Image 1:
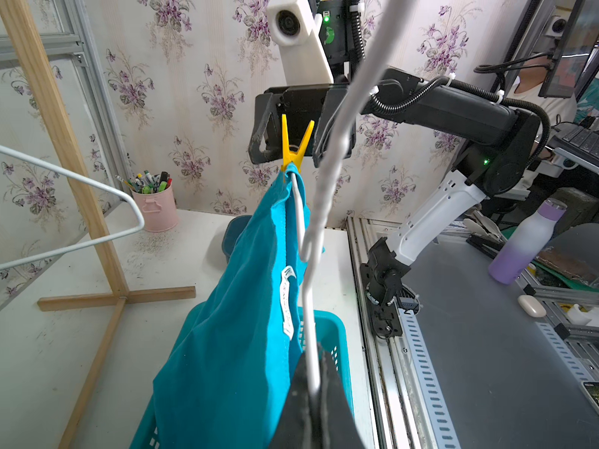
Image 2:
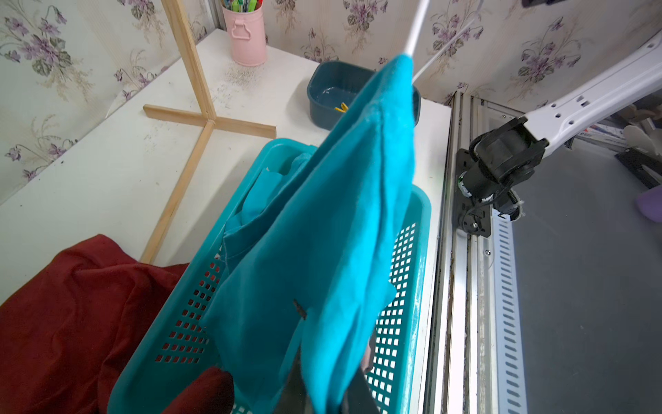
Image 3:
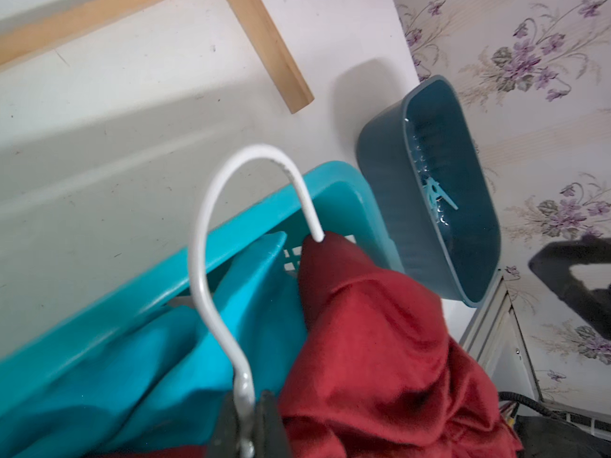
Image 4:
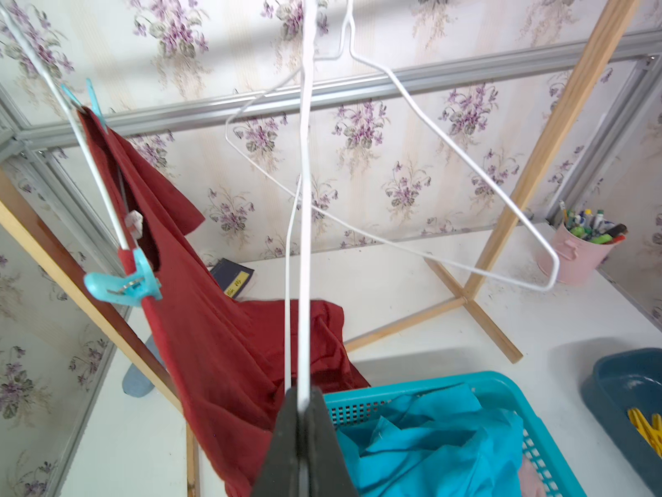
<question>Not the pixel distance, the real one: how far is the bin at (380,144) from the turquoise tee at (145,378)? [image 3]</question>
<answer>The vector from the bin at (380,144) to the turquoise tee at (145,378) has a length of 315 mm.</answer>
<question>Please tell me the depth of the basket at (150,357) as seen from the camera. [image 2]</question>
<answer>The camera depth at the basket at (150,357) is 227 mm.</answer>
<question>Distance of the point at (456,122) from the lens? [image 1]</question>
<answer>The camera's distance to the point at (456,122) comes out to 347 mm.</answer>
